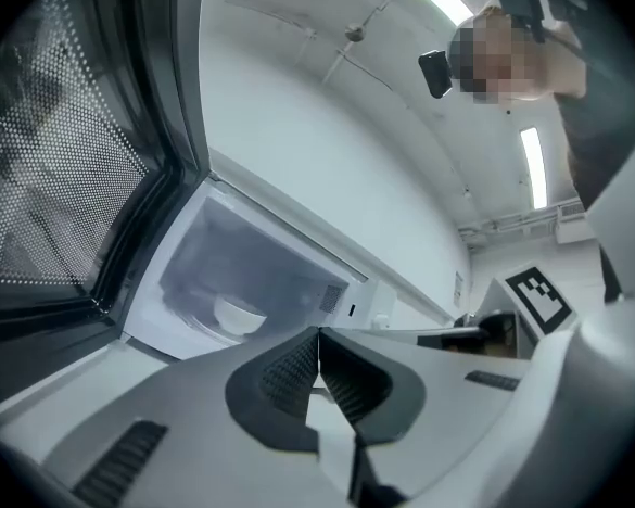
- At what distance from the camera does the point at (401, 159) appear in feet? Number only.
= 5.9
- At what distance from the camera does the point at (427, 316) appear in feet? Number only.
= 6.1
- At what distance from the camera does the point at (427, 193) appear in feet? Number only.
= 6.6
- At what distance from the camera does the point at (325, 142) appear in feet? Number only.
= 4.1
- At what distance from the camera does the point at (401, 152) appear in feet? Number only.
= 6.1
- At what distance from the camera does the point at (338, 122) appear in feet? Number only.
= 4.5
- Camera-to-point at (334, 114) range in feet? Number only.
= 4.5
